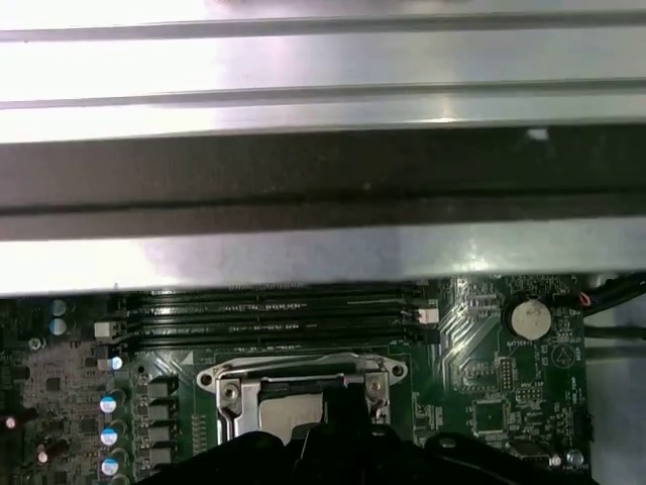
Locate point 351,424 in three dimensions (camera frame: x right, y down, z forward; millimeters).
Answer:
(9, 49, 110)

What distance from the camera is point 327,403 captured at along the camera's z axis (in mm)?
124

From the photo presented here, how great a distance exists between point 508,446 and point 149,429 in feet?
0.573

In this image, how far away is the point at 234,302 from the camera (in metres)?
0.195

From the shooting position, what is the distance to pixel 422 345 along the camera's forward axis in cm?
19.8

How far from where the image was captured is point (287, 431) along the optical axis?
0.187m

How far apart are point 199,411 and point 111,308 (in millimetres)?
65

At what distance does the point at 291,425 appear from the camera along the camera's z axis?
7.37 inches

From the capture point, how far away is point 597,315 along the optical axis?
0.713ft

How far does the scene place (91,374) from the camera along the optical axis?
0.635 feet

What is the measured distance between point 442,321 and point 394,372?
0.114 feet

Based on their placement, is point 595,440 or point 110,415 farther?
point 595,440

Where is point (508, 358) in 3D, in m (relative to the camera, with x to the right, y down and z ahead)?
(0.094, 0.056, 0.199)

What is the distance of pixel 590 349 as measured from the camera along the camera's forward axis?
0.216m

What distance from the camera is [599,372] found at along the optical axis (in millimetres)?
215

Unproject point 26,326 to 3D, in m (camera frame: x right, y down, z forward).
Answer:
(-0.144, 0.039, 0.194)

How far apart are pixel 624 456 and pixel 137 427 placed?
25.5cm

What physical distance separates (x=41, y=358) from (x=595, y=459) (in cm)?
29.1

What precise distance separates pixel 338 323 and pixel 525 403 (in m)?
0.103

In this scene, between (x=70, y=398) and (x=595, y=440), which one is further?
(x=595, y=440)
